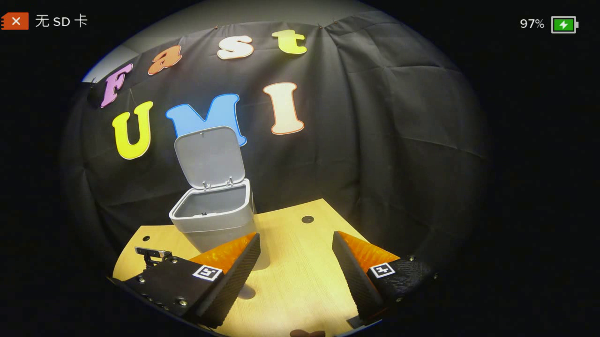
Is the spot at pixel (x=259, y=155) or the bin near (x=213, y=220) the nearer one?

the bin near (x=213, y=220)

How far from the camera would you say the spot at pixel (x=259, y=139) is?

about 26.5 inches

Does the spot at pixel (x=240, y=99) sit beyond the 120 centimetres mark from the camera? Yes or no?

no

